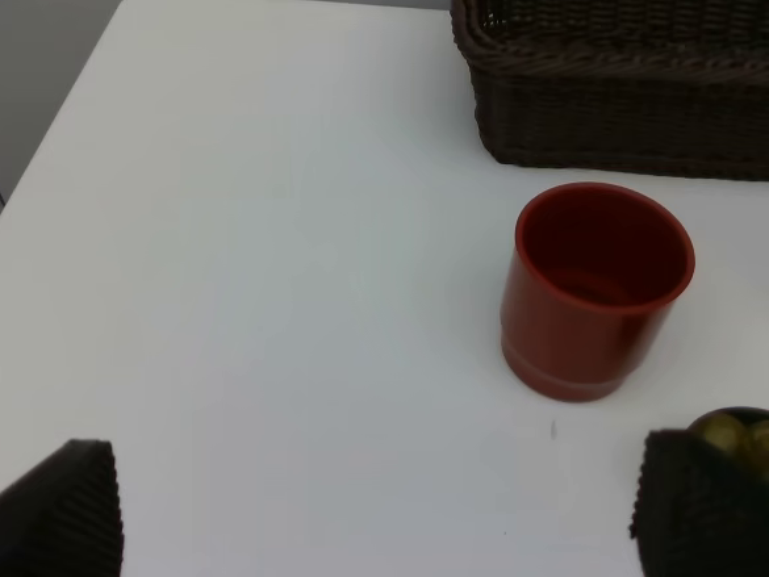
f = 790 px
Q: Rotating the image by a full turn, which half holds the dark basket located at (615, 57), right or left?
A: right
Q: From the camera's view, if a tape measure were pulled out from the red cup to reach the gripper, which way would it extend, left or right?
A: left
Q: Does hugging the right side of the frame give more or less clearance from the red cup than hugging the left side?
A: less
